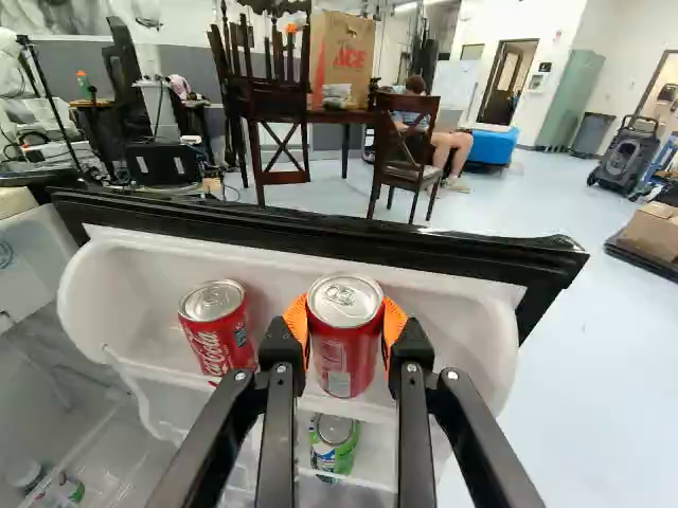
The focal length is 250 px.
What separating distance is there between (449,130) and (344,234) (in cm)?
294.9

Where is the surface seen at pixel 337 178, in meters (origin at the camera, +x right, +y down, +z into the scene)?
(-0.151, -1.025, 3.021)

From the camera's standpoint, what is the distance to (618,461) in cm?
76.7

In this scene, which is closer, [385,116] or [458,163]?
[385,116]

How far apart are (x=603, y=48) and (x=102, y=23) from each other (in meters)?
8.618

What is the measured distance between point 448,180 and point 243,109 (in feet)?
7.291

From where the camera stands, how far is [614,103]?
5.235m

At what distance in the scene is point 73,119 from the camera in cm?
164.8

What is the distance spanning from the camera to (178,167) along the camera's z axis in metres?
1.321

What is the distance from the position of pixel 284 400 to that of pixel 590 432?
1240 mm

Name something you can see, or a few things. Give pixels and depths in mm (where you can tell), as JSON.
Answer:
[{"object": "green can", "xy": [334, 443]}, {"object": "red can", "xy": [345, 356], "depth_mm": 176}, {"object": "white door shelf", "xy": [466, 316], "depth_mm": 218}]

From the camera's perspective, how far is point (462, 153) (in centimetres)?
269.3

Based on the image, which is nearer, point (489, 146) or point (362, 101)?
point (362, 101)

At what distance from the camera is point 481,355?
0.215 meters

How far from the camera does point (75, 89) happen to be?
7.014ft

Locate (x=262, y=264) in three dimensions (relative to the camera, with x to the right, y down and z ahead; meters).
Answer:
(-0.078, 0.000, 0.224)

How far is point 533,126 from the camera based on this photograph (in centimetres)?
569.1

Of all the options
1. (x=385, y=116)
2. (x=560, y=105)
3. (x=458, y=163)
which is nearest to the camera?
(x=385, y=116)
